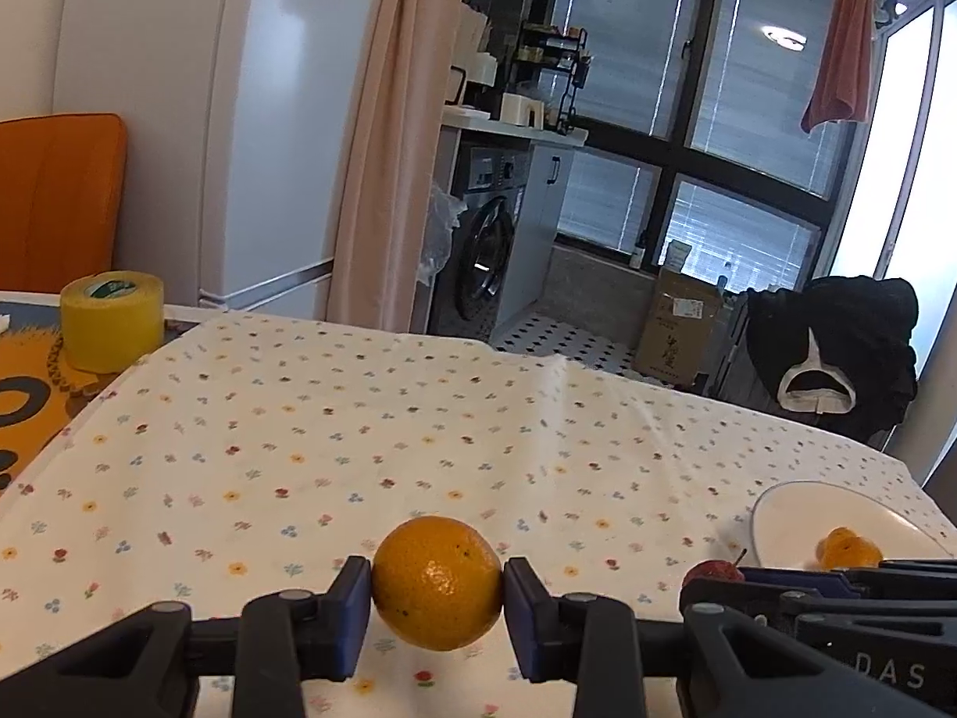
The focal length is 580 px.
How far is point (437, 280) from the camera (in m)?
1.61
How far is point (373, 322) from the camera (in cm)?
124.5
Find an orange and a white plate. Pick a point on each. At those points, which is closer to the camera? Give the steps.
Orange: pixel (435, 572), depth ≈ 14.5 cm
White plate: pixel (795, 516), depth ≈ 30.4 cm
Comparison: 14.5 < 30.4
Closer to the camera: orange
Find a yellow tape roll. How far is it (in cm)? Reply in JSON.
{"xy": [114, 311], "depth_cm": 34.5}
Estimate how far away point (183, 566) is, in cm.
23.1
